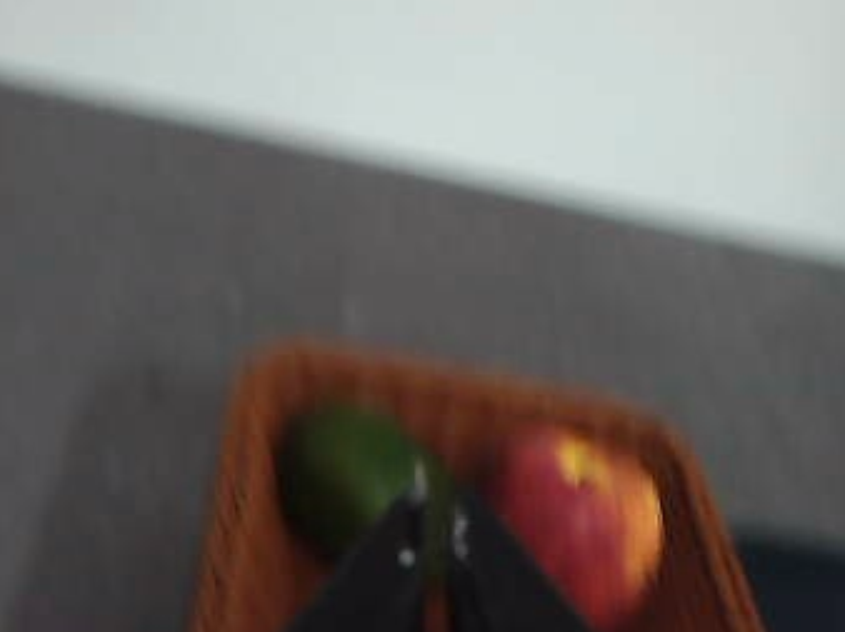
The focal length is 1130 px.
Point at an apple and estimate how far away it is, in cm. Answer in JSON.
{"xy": [578, 503], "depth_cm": 41.0}
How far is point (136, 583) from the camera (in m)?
0.432
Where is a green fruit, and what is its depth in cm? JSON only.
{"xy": [346, 465], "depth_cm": 42.3}
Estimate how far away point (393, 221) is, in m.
0.719
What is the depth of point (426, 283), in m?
0.666
